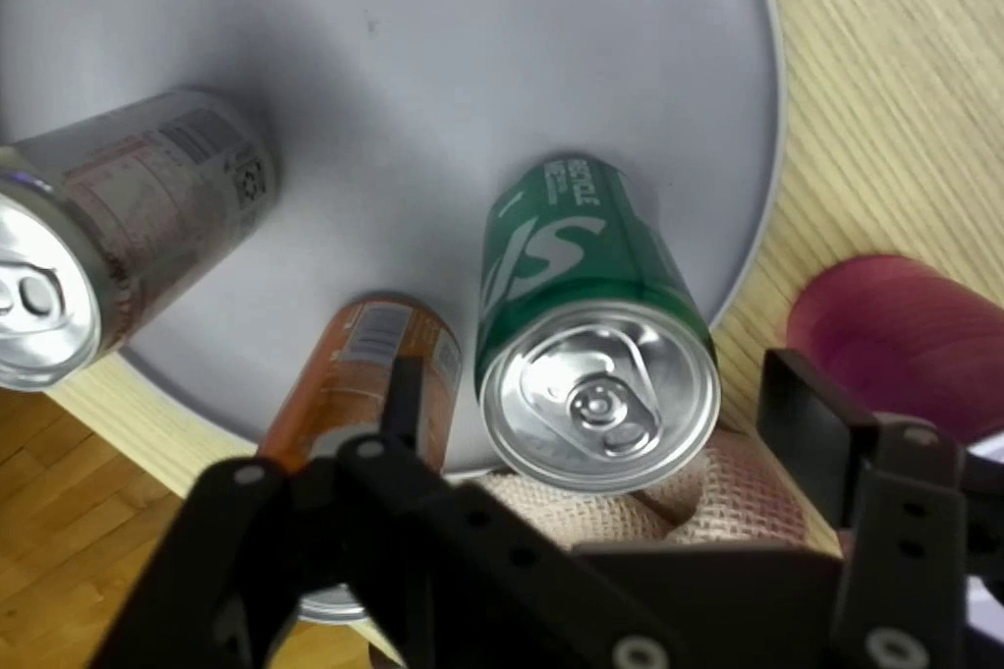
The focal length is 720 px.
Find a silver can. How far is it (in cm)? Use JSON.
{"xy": [161, 187], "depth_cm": 19.0}
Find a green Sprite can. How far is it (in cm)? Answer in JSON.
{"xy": [596, 247], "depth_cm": 17.1}
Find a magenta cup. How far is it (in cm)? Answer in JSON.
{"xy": [936, 345], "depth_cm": 18.5}
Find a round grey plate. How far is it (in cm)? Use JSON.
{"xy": [514, 61], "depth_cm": 23.0}
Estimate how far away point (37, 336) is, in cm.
17.2
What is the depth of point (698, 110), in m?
0.227
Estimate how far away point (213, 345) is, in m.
0.288
